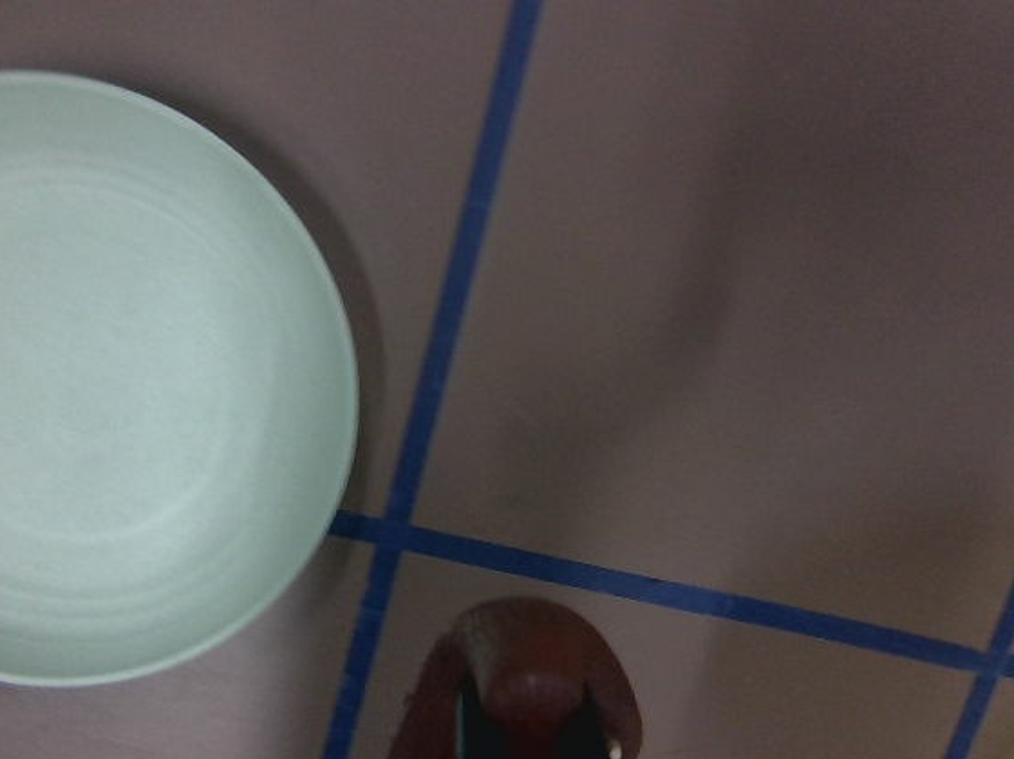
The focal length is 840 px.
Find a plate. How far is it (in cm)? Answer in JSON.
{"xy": [116, 360], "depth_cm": 29.0}
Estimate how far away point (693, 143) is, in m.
0.288
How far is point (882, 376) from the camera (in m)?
0.306
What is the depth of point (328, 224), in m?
0.288
